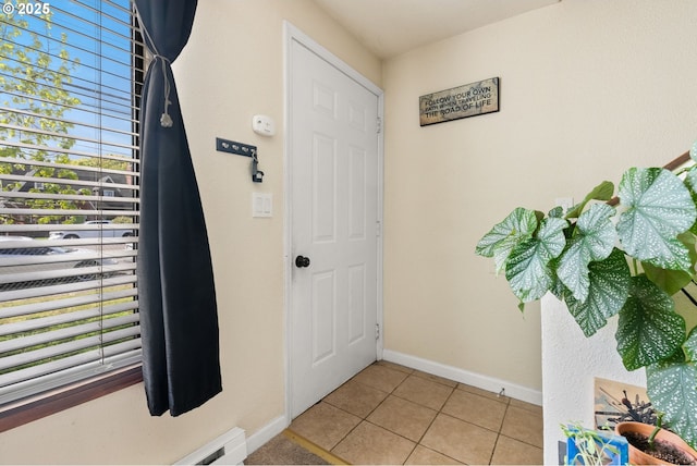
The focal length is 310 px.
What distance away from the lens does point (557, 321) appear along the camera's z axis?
0.90 meters

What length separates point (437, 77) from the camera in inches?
86.4

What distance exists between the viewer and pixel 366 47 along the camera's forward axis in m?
2.26

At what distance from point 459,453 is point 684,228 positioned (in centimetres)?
146

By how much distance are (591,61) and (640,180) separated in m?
1.65

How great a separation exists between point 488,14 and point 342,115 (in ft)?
3.55

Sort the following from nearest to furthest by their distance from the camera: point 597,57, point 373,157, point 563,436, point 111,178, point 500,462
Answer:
point 563,436 → point 111,178 → point 500,462 → point 597,57 → point 373,157

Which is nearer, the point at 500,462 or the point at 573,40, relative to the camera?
the point at 500,462

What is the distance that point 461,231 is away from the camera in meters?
2.13

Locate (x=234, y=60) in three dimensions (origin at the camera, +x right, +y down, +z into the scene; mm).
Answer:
(-520, -789, 1400)

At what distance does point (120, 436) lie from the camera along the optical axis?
42.1 inches

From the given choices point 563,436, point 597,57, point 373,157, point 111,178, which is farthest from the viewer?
point 373,157

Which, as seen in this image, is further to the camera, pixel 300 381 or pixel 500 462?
pixel 300 381

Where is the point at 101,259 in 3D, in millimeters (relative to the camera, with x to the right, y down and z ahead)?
(-842, 91, 1046)

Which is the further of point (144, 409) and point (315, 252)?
point (315, 252)

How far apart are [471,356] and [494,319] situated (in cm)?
32

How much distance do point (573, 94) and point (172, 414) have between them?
245cm

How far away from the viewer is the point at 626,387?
0.82 m

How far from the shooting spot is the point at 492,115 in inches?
78.8

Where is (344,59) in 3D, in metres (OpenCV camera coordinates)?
(-0.03, -1.17, 2.06)

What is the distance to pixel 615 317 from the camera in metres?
0.85

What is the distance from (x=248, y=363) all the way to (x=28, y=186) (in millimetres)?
1073

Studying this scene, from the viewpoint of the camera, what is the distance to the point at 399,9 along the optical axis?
1856 millimetres
